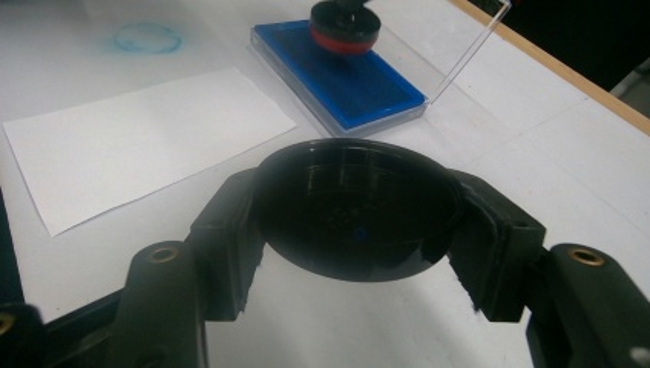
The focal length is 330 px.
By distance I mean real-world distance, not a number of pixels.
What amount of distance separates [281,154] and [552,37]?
1924 mm

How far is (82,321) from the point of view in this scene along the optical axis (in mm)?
63

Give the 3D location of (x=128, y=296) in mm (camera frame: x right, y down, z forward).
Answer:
(-34, 20, 58)

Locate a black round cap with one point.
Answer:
(356, 220)

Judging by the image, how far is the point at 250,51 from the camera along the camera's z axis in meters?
0.281

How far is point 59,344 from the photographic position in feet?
0.198

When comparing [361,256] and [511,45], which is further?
[511,45]

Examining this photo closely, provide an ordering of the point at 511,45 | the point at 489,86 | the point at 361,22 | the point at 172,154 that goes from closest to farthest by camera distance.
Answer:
1. the point at 172,154
2. the point at 361,22
3. the point at 489,86
4. the point at 511,45

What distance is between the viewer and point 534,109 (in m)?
0.321

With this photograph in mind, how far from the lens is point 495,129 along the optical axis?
286mm

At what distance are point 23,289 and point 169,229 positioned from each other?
0.059 meters

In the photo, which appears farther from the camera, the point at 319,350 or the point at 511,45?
the point at 511,45

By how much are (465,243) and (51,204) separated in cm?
18.8

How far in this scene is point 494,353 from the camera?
16.3cm

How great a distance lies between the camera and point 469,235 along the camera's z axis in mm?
87

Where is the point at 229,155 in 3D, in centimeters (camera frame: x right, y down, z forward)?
(-5.9, -1.7, 20.6)

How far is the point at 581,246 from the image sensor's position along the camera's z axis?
0.070 m

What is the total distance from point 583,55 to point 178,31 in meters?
1.780
